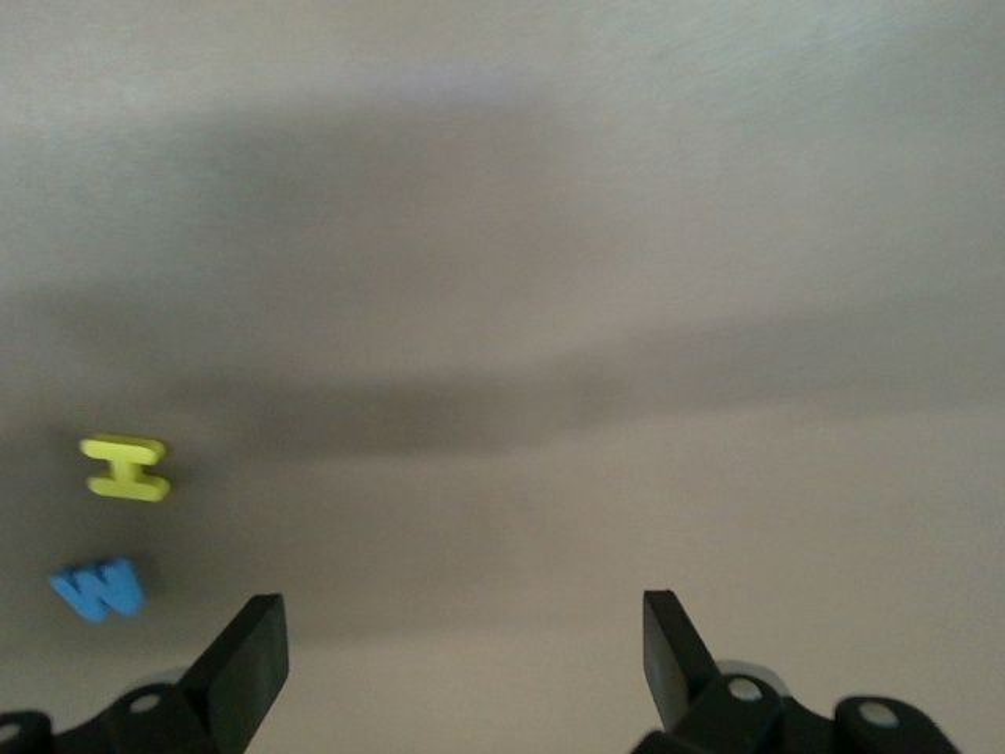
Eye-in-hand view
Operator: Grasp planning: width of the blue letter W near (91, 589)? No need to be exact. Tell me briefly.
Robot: About 4cm across.
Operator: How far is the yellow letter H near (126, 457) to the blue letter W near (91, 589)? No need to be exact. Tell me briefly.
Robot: Best guess: 9cm.
